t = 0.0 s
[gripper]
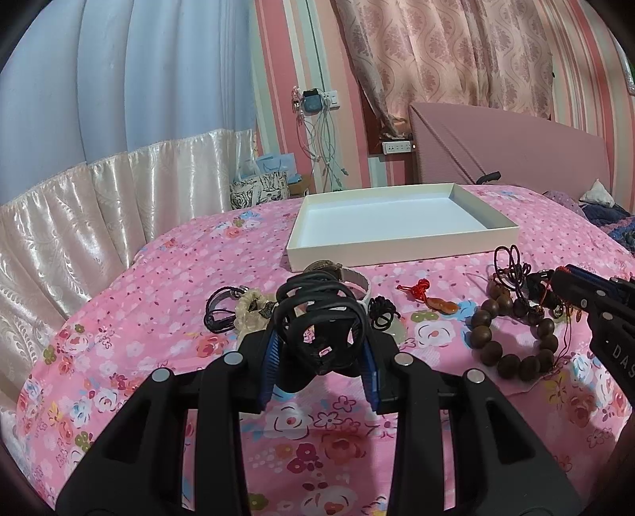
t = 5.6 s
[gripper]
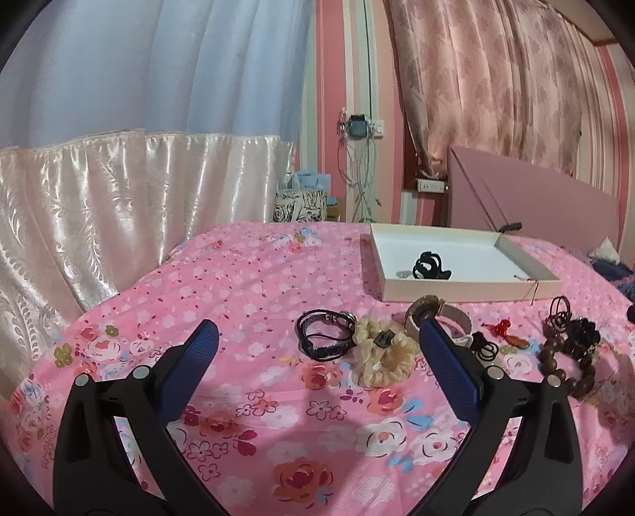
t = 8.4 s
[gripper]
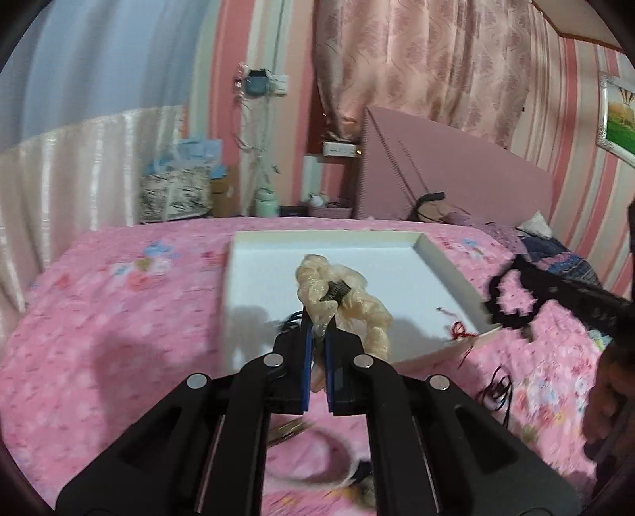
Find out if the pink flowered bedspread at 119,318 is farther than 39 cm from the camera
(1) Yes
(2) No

(2) No

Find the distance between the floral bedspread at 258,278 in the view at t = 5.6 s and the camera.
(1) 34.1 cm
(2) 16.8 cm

(1) 34.1 cm

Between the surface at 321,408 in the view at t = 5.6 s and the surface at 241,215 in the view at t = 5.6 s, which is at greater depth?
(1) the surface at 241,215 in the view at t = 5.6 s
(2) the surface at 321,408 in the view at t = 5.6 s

(1) the surface at 241,215 in the view at t = 5.6 s

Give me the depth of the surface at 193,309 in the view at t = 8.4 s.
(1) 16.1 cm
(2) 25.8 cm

(2) 25.8 cm

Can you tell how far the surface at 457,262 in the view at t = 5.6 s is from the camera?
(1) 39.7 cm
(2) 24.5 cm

(1) 39.7 cm

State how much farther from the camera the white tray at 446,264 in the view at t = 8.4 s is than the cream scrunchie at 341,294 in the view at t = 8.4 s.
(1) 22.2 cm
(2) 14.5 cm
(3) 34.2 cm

(1) 22.2 cm

